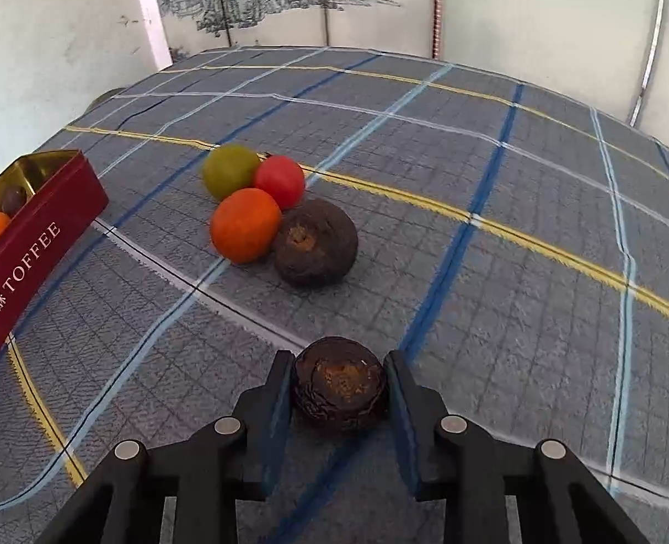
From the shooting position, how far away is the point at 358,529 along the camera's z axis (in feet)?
0.29

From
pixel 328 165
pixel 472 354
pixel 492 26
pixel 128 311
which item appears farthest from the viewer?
pixel 492 26

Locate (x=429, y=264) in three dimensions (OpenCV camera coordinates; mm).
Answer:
(46, -4, 162)

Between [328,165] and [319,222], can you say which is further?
[328,165]

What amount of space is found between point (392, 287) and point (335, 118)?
0.19 m

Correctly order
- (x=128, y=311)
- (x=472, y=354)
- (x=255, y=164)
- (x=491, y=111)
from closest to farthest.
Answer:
(x=472, y=354), (x=128, y=311), (x=255, y=164), (x=491, y=111)

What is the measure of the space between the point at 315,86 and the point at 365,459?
35.9 centimetres

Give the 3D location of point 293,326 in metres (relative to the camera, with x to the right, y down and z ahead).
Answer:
(-0.018, 0.024, 0.144)

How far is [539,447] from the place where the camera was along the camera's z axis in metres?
0.06

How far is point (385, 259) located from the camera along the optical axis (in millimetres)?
166

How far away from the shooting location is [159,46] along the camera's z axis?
4.350ft

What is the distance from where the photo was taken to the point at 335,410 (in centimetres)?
10.0

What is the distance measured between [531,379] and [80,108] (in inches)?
74.75

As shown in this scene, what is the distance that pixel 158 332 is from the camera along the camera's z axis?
0.479 ft

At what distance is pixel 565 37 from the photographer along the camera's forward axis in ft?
1.50

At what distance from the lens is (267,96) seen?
1.073 feet

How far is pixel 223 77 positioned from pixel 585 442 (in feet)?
1.76

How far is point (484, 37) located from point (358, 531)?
843 millimetres

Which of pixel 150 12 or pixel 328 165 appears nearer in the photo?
pixel 328 165

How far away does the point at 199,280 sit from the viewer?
0.17m

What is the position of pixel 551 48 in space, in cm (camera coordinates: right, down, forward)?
(46.0, -47.9, 49.4)

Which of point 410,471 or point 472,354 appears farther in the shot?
point 472,354

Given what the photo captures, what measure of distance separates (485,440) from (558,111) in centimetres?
39.0
